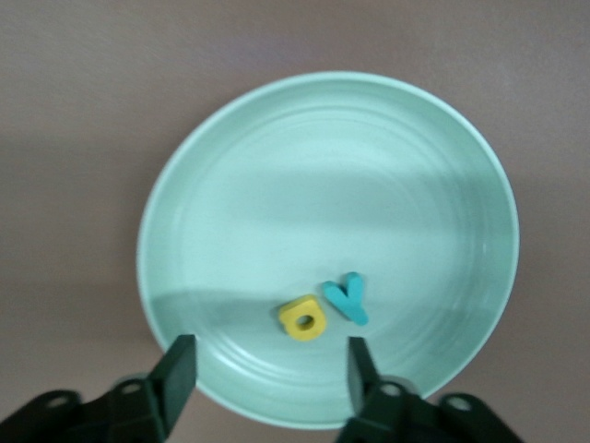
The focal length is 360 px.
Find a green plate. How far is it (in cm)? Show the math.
Pixel: (231, 166)
Edges: (145, 311), (509, 184)
Apparent span = √((509 − 145)² + (311 − 184)²) = 386 px
Real span ≈ 19.6 cm
Distance from the camera = focal length × real span ÷ apparent span = 360 × 19.6 ÷ 386 = 18.3 cm
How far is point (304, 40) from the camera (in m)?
0.18
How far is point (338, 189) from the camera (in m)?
0.19
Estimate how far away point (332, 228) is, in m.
0.20
